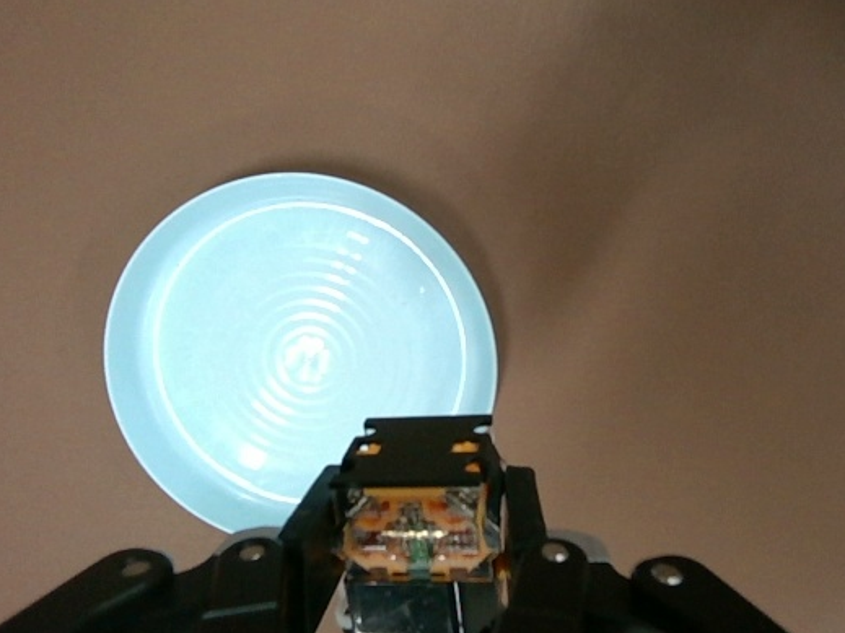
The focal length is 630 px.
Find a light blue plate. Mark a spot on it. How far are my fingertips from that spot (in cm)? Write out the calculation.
Where the fingertips would meet: pixel (424, 522), depth ≈ 16.4 cm
Light blue plate: pixel (290, 309), depth ≈ 30.6 cm
Ahead = object depth - fingertip depth = 30.6 - 16.4 = 14.2 cm
Right of the fingertips ≈ -7.4 cm
Down from the fingertips ≈ -4.9 cm
Straight-line distance = sqrt(ahead^2 + right^2 + down^2) = sqrt(14.2^2 + (-7.4)^2 + (-4.9)^2) = 16.7 cm
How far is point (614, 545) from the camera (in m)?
0.338
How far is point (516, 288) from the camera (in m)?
0.311
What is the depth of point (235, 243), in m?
0.298
